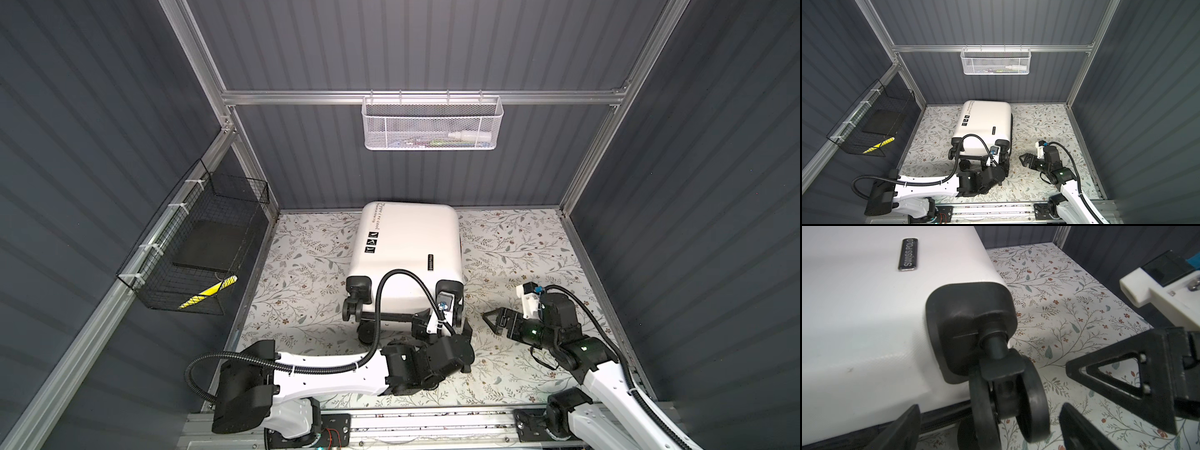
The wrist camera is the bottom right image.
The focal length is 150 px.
What side-to-side motion aligns the claw with the double caster wheel near x=1007, y=395, in meters?
Right 0.013 metres
What side-to-side motion aligns the claw with the SWISS POLO badge near x=908, y=254?
Options: right 0.072 metres | left 0.072 metres
left 0.072 metres
From the fingertips, how far forward (along the gripper axis) is the SWISS POLO badge near x=908, y=254?
Options: 0.045 metres | 0.090 metres
0.090 metres
